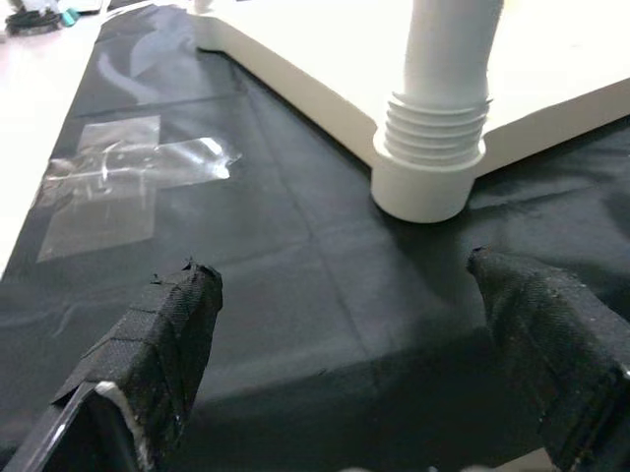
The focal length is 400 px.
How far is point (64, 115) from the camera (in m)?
0.31
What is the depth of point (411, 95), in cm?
17.5
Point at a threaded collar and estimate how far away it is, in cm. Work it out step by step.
Pixel: (437, 123)
Edge pixels: (381, 127), (480, 136)
Size in the image = sqrt((480 - 381)^2 + (136 - 127)^2) = 99 px
Actual size: about 4.7 cm
Distance from the camera = focal length * actual size / size in the image = 400 * 4.7 / 99 = 19.0 cm
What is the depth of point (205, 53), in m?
0.40
